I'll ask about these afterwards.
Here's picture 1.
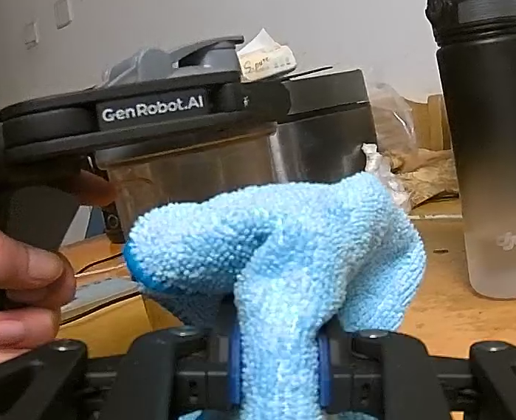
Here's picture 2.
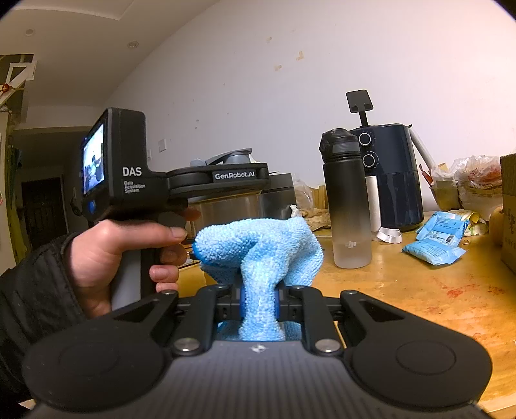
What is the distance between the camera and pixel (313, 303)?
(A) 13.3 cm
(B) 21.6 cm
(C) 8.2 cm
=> (C) 8.2 cm
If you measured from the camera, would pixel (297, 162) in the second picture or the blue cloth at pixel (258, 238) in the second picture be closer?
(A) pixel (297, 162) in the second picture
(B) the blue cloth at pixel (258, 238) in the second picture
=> (B) the blue cloth at pixel (258, 238) in the second picture
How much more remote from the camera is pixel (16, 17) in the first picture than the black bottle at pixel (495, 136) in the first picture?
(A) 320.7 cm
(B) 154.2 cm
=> (B) 154.2 cm
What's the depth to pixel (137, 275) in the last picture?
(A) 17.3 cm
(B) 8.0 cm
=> (A) 17.3 cm
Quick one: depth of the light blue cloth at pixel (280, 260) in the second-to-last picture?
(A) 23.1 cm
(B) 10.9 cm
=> (B) 10.9 cm
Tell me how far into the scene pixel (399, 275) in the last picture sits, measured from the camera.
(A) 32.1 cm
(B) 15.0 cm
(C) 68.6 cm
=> (A) 32.1 cm
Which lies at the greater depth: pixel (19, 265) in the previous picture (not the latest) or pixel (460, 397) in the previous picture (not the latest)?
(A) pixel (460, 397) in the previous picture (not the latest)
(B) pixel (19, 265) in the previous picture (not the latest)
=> (B) pixel (19, 265) in the previous picture (not the latest)
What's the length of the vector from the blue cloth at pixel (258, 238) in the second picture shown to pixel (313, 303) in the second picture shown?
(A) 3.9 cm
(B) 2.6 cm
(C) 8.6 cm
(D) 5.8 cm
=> (A) 3.9 cm
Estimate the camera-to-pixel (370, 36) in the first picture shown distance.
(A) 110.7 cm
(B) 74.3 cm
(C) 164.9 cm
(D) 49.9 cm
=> (A) 110.7 cm
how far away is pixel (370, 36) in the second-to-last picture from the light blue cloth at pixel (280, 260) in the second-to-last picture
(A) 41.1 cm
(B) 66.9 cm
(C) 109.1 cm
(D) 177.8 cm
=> (C) 109.1 cm
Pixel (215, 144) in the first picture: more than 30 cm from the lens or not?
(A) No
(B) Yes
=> (A) No
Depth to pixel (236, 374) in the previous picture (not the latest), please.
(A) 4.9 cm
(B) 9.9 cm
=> (B) 9.9 cm
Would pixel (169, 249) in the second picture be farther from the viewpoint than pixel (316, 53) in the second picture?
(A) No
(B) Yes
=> (A) No
